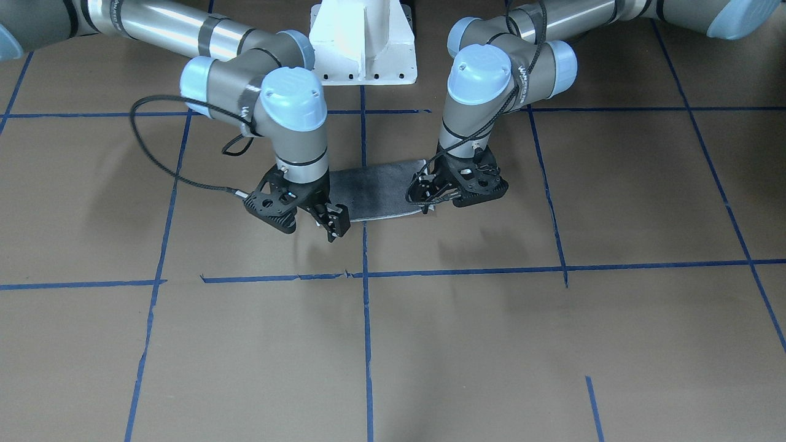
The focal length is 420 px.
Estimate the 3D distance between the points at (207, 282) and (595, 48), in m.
1.100
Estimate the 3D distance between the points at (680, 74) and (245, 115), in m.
1.097
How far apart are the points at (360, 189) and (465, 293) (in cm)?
30.6
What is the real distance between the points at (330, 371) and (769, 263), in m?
0.920
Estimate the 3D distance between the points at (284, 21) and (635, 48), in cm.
92.9
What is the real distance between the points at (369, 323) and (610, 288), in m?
0.483
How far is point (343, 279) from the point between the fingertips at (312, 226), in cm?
12.4
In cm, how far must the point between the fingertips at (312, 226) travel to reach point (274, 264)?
12.5
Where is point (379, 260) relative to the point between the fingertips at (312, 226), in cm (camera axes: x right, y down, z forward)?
12.0, 6.8, 6.3
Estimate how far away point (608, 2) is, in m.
0.722
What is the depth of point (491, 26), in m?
0.666
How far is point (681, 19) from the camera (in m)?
0.737
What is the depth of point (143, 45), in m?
1.053
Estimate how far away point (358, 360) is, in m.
0.769
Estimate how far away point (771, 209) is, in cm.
93.4
